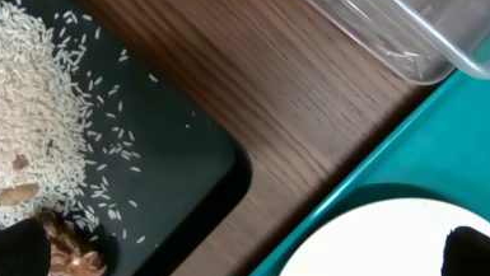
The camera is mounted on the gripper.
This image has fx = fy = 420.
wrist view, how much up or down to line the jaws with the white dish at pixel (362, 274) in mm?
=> Down: 169 mm
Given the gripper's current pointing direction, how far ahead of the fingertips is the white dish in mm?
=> 137 mm
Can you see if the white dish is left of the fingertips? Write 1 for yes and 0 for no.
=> 0
